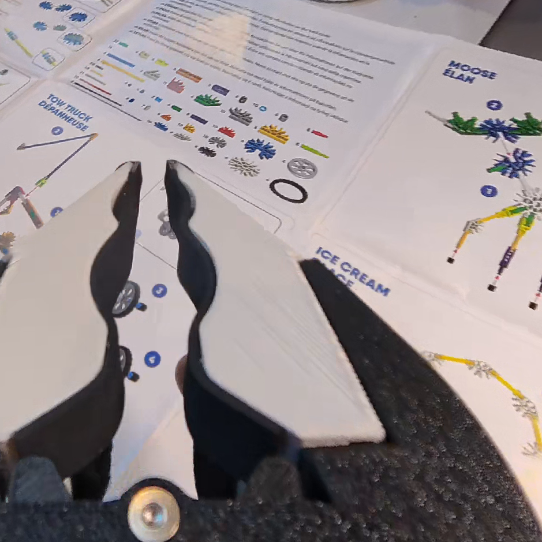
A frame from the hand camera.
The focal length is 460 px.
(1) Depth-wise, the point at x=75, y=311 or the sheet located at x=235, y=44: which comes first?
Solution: point at x=75, y=311
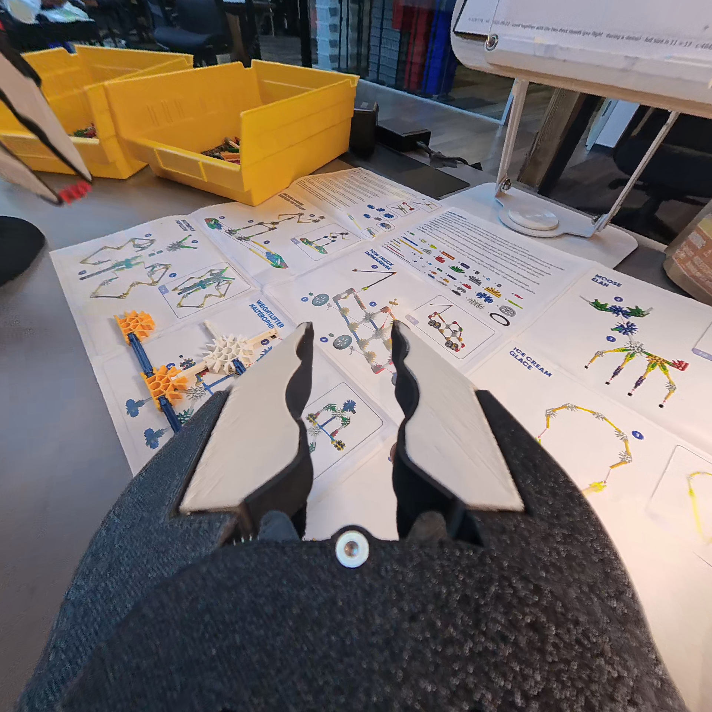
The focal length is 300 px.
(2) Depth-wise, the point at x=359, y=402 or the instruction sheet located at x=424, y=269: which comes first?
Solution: point at x=359, y=402
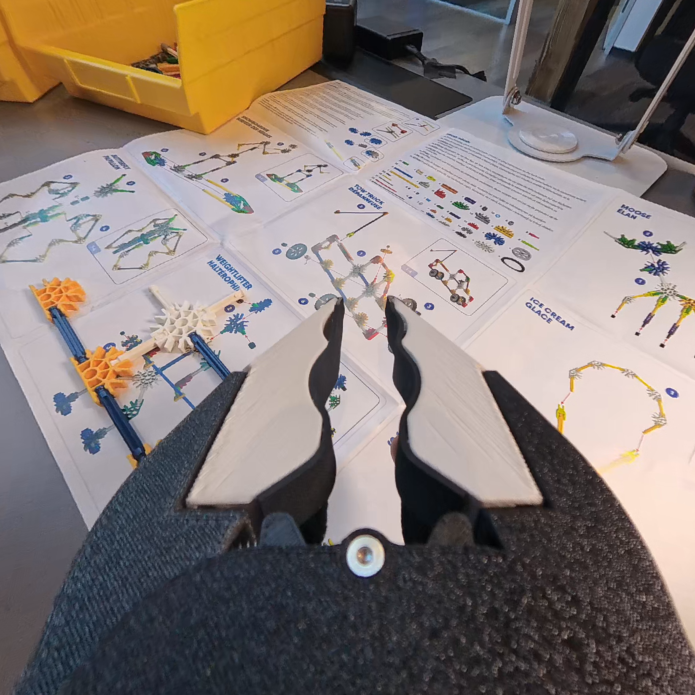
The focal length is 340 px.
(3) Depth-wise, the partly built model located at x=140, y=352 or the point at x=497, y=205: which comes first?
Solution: partly built model located at x=140, y=352
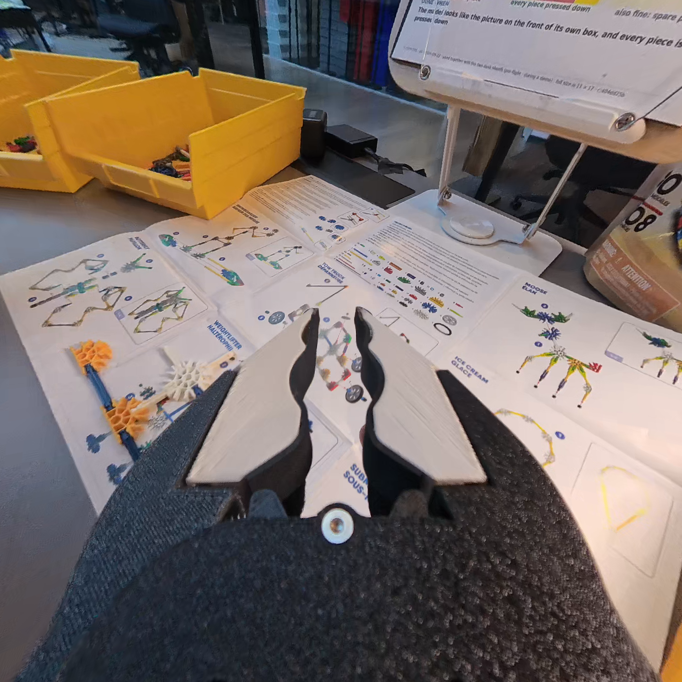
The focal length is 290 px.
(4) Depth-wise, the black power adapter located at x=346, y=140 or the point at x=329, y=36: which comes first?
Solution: black power adapter located at x=346, y=140
